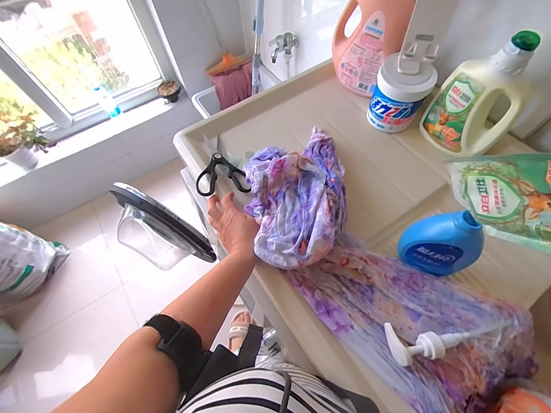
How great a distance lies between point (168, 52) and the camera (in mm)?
1421

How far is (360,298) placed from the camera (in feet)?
1.437

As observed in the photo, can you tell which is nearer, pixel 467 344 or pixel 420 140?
pixel 467 344

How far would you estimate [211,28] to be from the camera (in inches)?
50.85

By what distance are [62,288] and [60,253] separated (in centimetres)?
17.7

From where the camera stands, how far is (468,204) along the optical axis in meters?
0.353

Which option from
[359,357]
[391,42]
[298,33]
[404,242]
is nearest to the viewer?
[359,357]

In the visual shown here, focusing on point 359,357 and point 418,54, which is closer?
point 359,357

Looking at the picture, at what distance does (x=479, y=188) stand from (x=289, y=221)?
263 millimetres

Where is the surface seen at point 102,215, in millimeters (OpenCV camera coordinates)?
(-1076, 55, 1630)

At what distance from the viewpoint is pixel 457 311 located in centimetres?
43.1

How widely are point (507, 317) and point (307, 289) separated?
331mm

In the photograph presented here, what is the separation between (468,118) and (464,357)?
0.426m

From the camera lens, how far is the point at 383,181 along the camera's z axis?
0.590 metres

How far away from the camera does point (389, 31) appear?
54.2 cm

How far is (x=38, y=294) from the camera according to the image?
1.306 metres

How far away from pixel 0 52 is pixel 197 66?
841mm

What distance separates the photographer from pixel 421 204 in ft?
1.755

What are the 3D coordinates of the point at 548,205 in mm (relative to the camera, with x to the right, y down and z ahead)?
(267, -1, 256)

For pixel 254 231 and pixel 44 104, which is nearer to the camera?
pixel 254 231

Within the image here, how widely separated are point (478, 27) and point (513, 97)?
18.6 centimetres

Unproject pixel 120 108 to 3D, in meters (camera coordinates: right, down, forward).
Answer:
(-0.848, -0.538, 1.434)

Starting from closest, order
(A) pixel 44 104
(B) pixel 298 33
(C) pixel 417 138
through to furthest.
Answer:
(C) pixel 417 138, (B) pixel 298 33, (A) pixel 44 104
